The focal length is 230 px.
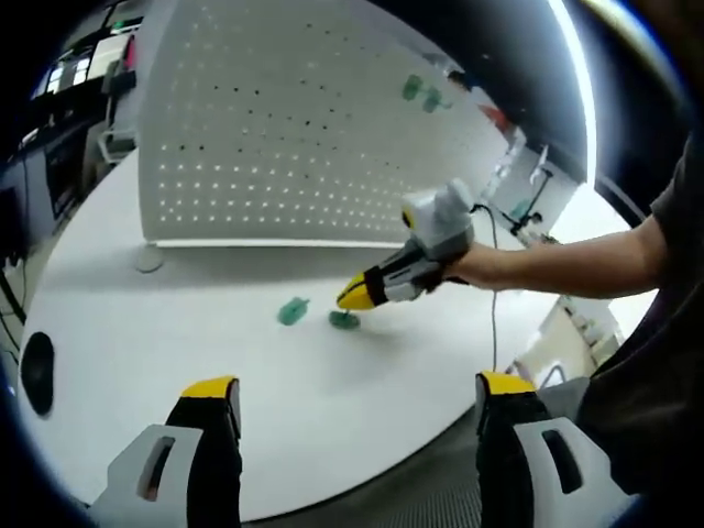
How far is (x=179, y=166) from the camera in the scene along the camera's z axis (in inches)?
8.27

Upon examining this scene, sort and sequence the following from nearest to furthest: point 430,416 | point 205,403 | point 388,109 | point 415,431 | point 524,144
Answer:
point 205,403
point 415,431
point 430,416
point 388,109
point 524,144

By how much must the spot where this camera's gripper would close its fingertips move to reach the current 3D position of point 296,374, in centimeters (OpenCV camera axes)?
(-6.2, 6.5, 10.8)

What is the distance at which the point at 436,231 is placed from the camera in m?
0.226

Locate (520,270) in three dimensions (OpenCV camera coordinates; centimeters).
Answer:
(19.6, 0.1, 22.6)

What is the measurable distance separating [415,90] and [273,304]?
0.378 meters

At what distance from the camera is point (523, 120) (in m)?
2.795

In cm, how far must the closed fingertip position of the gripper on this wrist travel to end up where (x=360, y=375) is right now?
15.8

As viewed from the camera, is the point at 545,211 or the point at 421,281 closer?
the point at 421,281

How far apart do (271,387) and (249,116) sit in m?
0.308

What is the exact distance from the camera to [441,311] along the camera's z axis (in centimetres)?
42.4

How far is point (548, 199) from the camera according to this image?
350.9 cm

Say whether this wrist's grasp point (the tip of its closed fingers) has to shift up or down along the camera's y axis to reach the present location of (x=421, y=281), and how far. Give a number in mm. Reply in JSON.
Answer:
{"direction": "up", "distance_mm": 37}

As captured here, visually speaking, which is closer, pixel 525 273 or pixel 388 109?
pixel 525 273

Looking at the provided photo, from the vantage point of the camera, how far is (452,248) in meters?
0.237

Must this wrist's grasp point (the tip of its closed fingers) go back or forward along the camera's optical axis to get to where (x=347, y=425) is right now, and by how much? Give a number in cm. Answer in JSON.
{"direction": "forward", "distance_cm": 8.2}

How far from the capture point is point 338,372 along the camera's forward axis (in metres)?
0.254

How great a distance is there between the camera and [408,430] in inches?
8.73

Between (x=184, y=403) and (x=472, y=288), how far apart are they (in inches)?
24.40

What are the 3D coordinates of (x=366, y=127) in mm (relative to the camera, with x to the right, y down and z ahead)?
(17, -207, 297)

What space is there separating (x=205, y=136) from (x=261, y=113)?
74 mm

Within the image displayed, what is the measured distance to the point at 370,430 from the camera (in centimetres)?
20.9

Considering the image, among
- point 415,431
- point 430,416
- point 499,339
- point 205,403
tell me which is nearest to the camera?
point 205,403

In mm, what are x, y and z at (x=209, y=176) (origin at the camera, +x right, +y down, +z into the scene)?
(-189, -120, 244)

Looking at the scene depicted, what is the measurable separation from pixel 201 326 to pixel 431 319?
35.8cm

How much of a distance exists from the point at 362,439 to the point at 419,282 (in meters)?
0.182

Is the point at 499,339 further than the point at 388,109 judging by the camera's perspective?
Yes
